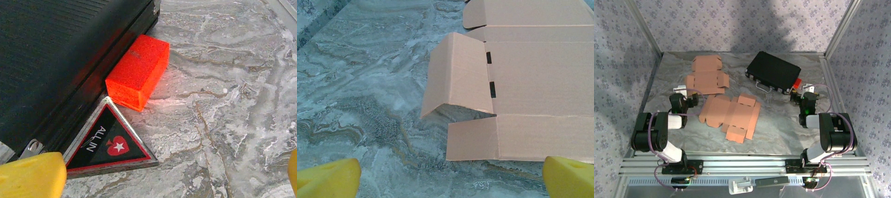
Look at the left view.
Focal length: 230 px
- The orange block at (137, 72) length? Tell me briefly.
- It's 0.07 metres long.
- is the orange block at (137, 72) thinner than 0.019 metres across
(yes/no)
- No
